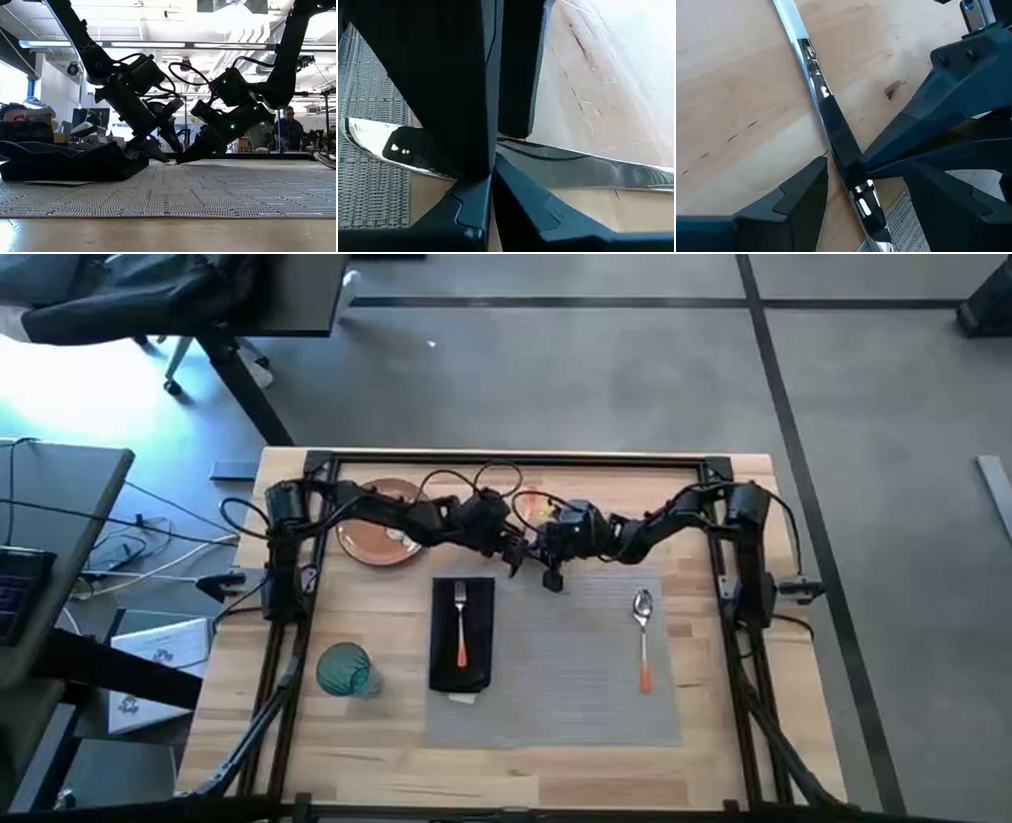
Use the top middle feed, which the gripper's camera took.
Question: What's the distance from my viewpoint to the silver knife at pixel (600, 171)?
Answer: About 0.125 m.

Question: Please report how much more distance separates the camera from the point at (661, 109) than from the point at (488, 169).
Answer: That's about 0.065 m.

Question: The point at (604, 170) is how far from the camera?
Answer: Somewhere near 0.126 m.

